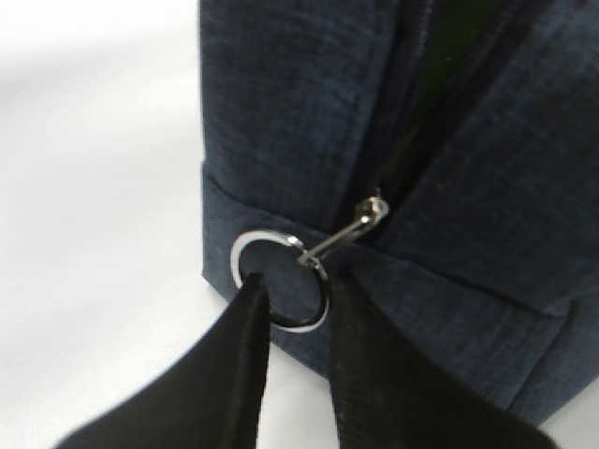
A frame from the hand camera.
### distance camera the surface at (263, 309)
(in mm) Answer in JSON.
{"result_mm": 103}

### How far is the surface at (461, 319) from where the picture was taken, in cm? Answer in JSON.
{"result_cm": 11.1}

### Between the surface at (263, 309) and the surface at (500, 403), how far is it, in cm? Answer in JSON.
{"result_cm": 7.3}

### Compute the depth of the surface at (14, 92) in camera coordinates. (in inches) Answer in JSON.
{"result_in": 10.6}

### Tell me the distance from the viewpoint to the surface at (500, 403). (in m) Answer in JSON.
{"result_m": 0.125}

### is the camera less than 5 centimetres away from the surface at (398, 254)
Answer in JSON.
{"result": false}

